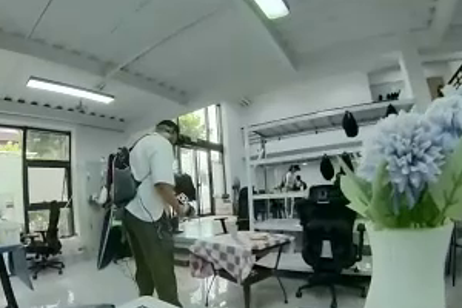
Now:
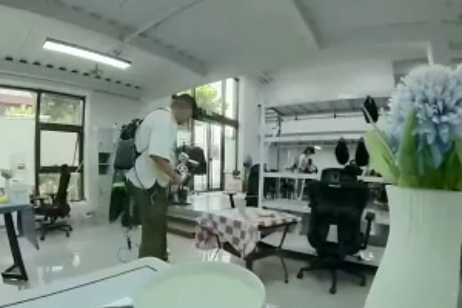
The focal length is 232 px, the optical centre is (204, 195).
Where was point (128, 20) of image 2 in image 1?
[109, 56]
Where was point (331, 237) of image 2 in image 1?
[326, 253]
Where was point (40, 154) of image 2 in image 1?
[29, 191]
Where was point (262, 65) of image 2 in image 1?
[242, 90]
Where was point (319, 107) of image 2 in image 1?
[300, 125]
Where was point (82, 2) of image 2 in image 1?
[63, 40]
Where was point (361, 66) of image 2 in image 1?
[337, 82]
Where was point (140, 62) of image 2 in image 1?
[123, 95]
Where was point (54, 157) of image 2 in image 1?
[43, 194]
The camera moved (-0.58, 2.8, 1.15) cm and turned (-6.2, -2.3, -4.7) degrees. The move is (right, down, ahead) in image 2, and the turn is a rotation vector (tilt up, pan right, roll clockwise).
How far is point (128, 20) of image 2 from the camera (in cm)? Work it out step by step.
Same point in image 1: (109, 56)
Lens distortion: too large to triangulate
Depth ≈ 239.8 cm
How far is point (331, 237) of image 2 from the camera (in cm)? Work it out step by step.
Same point in image 1: (326, 253)
Lens distortion: too large to triangulate
Depth ≈ 184.9 cm
